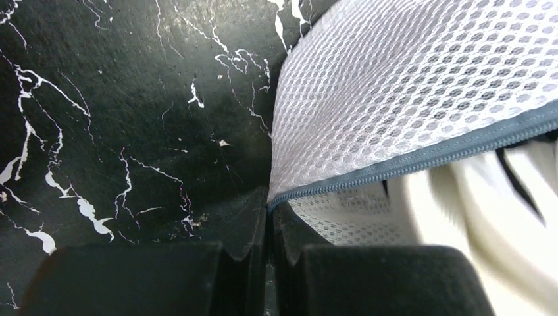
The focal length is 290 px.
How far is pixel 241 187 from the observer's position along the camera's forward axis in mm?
204

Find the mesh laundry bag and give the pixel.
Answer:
(408,79)

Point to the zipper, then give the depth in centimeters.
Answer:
(421, 158), 8.7 centimeters

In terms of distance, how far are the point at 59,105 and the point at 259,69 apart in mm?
119

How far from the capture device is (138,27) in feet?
0.526

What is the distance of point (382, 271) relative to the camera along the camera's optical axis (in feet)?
0.104

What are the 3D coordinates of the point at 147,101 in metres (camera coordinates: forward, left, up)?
(0.173, 0.077, 0.036)

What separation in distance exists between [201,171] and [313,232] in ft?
0.400

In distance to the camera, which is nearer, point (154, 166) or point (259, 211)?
point (259, 211)

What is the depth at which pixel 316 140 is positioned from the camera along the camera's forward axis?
0.371 ft

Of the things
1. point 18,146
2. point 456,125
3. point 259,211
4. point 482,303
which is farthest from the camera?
point 18,146

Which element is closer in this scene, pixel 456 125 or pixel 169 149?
pixel 456 125

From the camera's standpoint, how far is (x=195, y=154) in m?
0.189

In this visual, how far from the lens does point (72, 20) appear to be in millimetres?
152

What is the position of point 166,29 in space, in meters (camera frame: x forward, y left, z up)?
(0.164, 0.063, 0.077)

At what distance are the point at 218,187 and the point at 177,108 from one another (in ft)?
0.198

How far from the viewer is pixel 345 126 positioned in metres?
0.106

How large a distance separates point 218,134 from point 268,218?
92mm

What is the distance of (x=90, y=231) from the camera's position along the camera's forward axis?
0.187m
